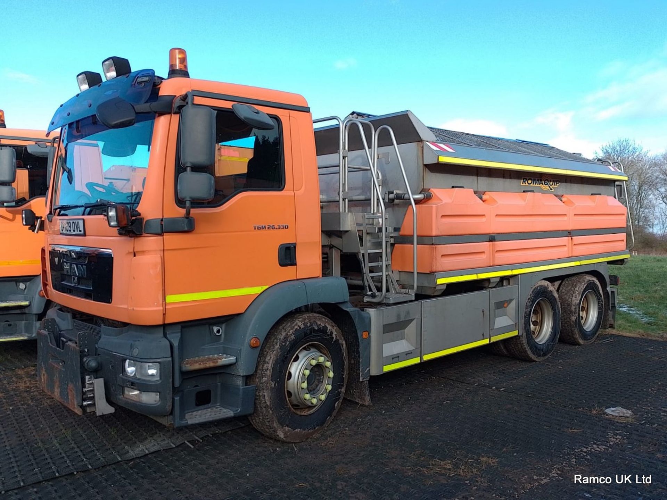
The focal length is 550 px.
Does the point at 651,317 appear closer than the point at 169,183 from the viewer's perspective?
No

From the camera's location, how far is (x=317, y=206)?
4.50 meters

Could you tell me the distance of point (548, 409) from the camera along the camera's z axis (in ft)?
16.8

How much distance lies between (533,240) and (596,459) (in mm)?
3057

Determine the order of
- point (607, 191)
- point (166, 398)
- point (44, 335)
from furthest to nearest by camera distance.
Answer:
point (607, 191) > point (44, 335) > point (166, 398)

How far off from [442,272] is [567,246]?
273cm

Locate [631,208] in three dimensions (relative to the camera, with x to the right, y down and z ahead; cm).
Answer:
(2078, -292, 3816)

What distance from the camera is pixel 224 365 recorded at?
12.8ft

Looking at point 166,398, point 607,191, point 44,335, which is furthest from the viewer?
point 607,191

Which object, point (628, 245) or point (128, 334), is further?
point (628, 245)

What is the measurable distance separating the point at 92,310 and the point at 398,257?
285cm

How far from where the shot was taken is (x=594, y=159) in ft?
28.0

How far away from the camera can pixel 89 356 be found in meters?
3.93

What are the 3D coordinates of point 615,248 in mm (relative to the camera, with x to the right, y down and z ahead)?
(4264, -18, 8273)

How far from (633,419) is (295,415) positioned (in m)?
3.02

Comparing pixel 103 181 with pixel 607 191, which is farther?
pixel 607 191

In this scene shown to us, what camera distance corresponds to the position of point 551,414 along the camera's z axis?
496 cm

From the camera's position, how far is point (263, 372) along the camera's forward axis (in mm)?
4059

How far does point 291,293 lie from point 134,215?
1292mm

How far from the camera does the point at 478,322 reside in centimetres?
604

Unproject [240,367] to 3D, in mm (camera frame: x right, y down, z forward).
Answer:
(-665, 844, 3916)

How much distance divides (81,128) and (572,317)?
21.2 ft

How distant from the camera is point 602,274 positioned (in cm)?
820
